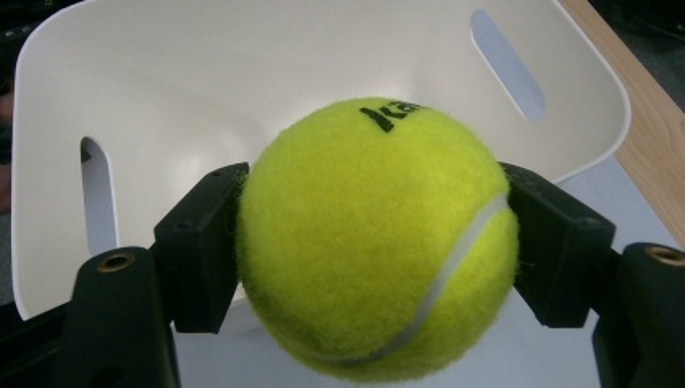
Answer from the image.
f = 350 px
Q: Who's farther from the camera here, the point at (648,59) or the yellow tennis ball at (375,238)?
A: point at (648,59)
Q: distance camera the point at (388,233)
Report lengths in inches.
A: 2.6
Q: Let me know the depth of the point at (94,83). Report lengths in inches.
A: 8.3
Q: For this image, determine the depth of the point at (226,348). Report lengths in inches.
A: 10.1
